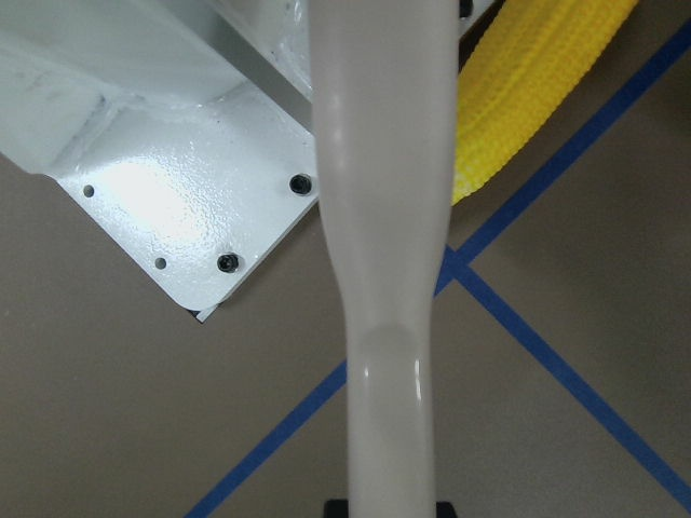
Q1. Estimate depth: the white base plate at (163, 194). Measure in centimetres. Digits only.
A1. 28.9

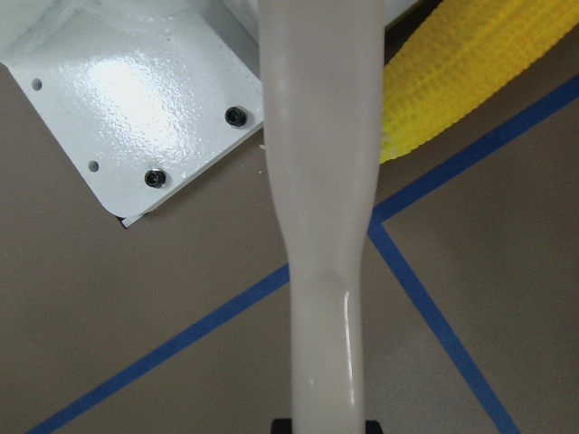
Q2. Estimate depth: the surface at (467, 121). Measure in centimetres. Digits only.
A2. 22.3

